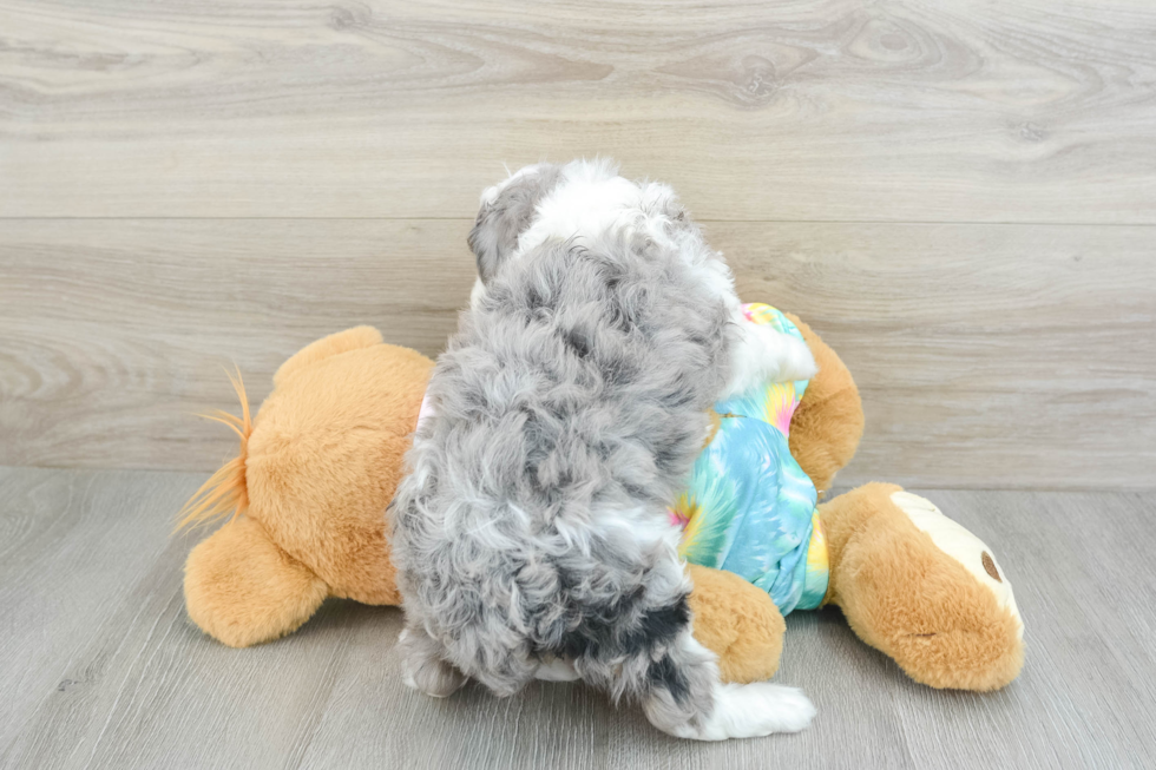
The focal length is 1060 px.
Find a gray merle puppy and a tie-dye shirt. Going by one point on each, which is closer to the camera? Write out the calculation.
Gray merle puppy: at (579, 453), depth ≈ 50.3 cm
Tie-dye shirt: at (756, 494), depth ≈ 58.7 cm
Comparison: 50.3 < 58.7
Closer: gray merle puppy
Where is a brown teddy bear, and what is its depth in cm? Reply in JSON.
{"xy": [359, 469], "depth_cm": 60.8}
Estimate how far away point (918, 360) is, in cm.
75.3
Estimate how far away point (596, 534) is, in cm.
49.7
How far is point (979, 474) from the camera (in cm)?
78.1
